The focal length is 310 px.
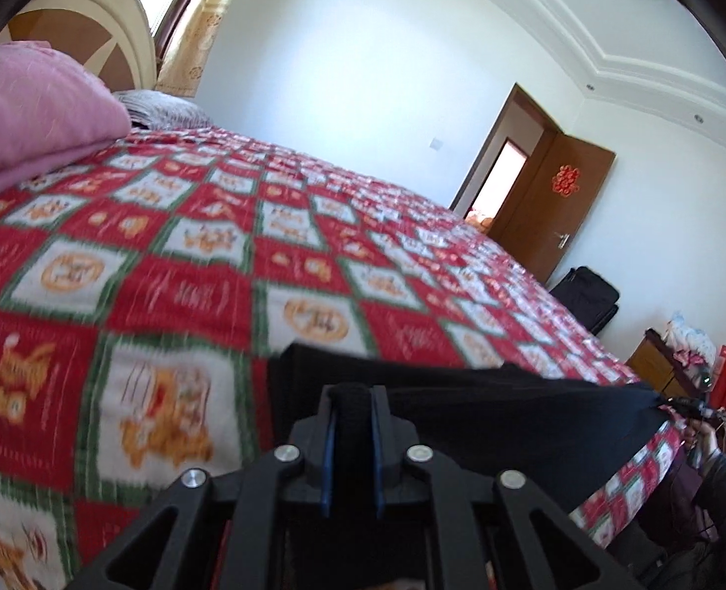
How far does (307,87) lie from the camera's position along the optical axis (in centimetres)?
184.6

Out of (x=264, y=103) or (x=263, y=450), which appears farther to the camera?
(x=264, y=103)

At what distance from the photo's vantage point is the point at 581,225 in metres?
2.297

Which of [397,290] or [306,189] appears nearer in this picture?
[397,290]

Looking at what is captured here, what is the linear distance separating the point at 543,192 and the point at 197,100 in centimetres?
320.1

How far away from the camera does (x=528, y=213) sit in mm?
2777

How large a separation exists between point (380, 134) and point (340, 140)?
322mm

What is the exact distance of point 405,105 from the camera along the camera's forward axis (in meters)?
2.109

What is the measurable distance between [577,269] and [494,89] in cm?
180.0

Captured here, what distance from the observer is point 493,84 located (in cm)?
209.5

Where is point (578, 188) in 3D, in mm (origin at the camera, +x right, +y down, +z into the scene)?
(2051, -1057, 2238)

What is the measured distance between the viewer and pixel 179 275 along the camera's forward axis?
0.636 feet

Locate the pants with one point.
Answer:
(511, 416)

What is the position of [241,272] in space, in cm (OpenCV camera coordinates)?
(-9.9, -1.9, 23.4)

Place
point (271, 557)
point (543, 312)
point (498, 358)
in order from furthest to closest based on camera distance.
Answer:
point (543, 312), point (498, 358), point (271, 557)

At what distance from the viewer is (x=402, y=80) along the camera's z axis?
77.71 inches

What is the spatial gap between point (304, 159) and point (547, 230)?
247.3 cm

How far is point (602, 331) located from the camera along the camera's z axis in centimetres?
192.3
